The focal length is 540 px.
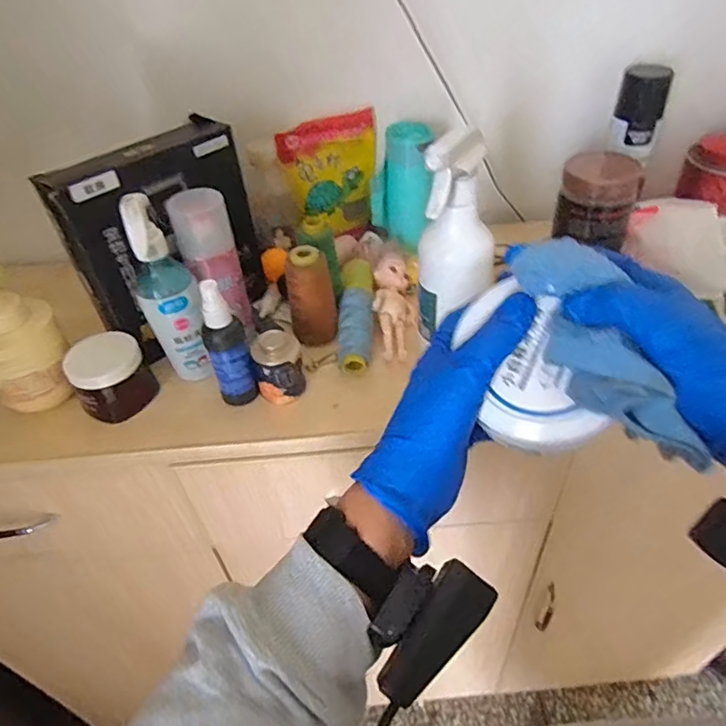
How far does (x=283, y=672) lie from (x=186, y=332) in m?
0.345

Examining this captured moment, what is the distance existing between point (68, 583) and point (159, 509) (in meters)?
0.203

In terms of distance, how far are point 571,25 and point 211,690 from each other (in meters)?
0.722

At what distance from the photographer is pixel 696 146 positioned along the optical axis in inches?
24.47

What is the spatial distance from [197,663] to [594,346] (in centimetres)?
25.1

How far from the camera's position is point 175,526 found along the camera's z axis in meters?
0.594

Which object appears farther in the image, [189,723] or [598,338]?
[598,338]

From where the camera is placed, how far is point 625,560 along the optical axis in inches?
40.00

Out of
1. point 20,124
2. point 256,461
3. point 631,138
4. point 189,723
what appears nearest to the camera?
point 189,723

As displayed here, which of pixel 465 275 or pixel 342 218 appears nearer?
pixel 465 275

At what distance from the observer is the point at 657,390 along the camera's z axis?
264 millimetres

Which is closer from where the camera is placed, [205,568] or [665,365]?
[665,365]

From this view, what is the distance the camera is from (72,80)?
25.24 inches

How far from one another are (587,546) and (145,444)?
0.864m

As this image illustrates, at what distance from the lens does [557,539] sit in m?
1.048

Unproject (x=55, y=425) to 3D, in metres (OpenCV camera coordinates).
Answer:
(-0.306, 0.062, 0.539)

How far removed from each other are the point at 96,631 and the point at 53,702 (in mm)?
311

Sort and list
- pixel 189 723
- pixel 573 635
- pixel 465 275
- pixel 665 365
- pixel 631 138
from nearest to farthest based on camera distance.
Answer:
pixel 189 723 < pixel 665 365 < pixel 465 275 < pixel 631 138 < pixel 573 635

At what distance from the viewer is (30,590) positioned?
2.224 feet

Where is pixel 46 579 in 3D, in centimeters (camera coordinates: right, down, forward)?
(-38.3, 26.2, 65.4)

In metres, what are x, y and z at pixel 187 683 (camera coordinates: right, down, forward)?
(-0.081, 0.149, 0.252)

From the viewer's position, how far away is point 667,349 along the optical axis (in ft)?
0.914

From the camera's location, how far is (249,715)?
24.1cm
